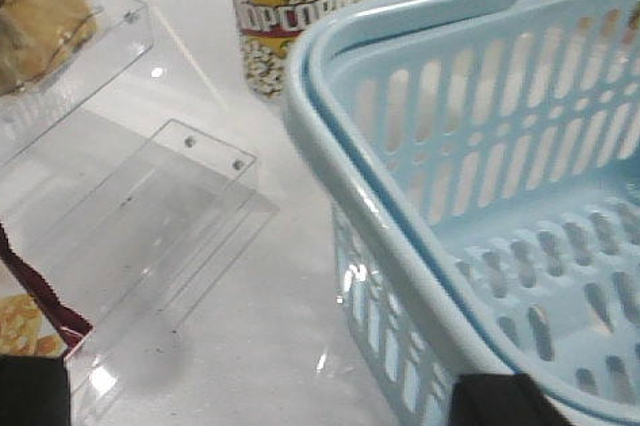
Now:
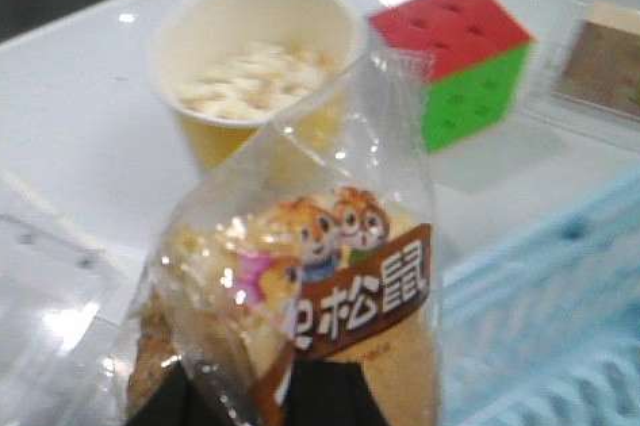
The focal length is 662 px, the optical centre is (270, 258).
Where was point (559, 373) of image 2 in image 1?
[547, 214]
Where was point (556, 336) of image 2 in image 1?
[550, 160]
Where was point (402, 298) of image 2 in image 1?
moved
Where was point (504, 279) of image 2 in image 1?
[511, 9]
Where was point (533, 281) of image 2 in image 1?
[537, 30]
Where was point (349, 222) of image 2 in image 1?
out of view
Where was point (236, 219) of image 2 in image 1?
out of view
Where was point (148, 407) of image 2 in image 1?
on the gripper
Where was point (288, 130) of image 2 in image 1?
out of view
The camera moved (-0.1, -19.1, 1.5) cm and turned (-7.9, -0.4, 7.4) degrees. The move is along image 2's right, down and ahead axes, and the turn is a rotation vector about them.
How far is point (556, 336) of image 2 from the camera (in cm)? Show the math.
In image 1: (550, 160)
Lens distortion: small
Without the rotation = (550, 160) rotated by (7.9, 0.4, -7.4) degrees = (544, 26)
Disparity in y = 26 − 336 = -310 px
Pixels from centre = 26 − 258 = -232 px
Depth = (focal length × move down − pixels from centre × move ahead) / disparity = (662 × (-19.1) − (-232) × 1.5) / (-310) = (-12644.2 − (-348)) / (-310) = -12296.2 / (-310) = 39.7 cm
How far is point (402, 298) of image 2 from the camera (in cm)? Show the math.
In image 1: it moved, so can't triangulate
Depth ≈ 13.2 cm
